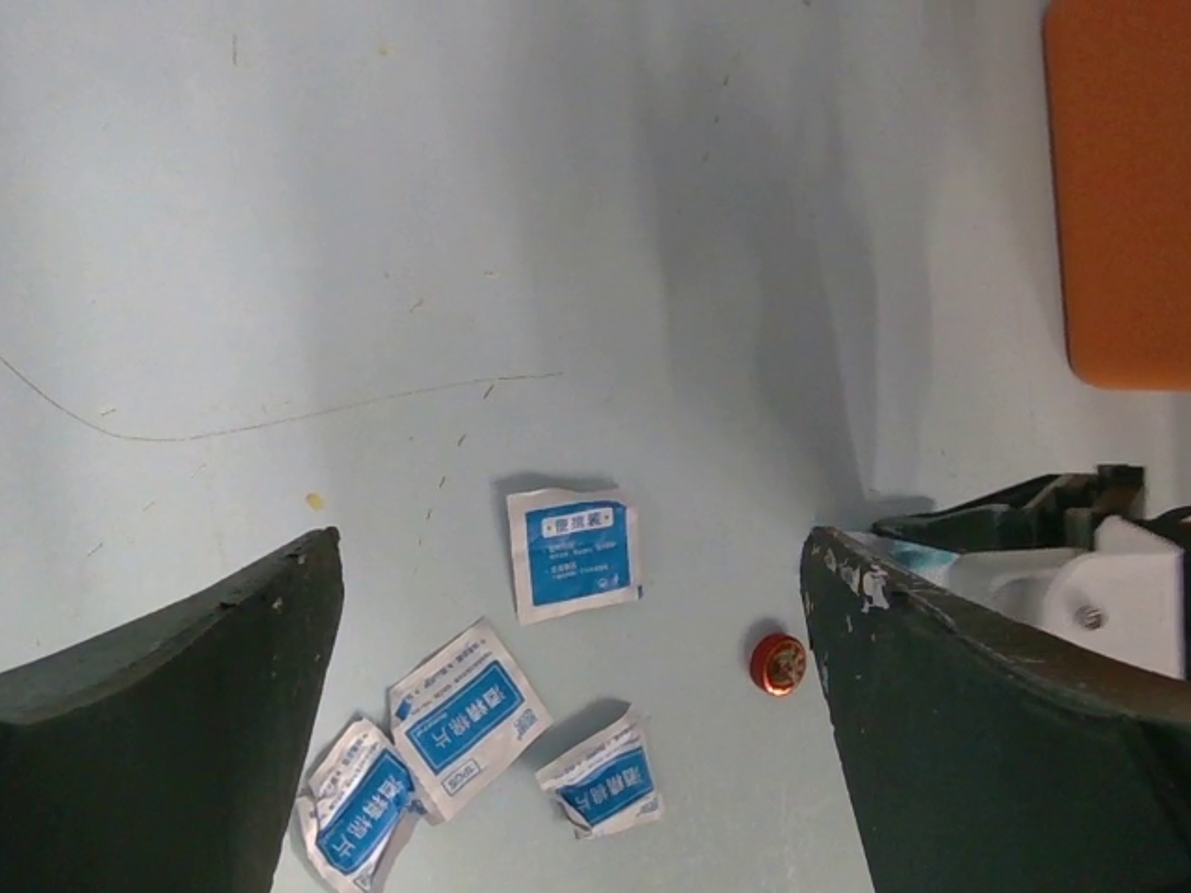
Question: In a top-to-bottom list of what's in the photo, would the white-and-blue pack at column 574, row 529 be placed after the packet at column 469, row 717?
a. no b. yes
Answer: a

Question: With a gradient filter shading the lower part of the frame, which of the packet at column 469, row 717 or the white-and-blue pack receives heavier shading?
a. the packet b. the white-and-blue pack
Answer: a

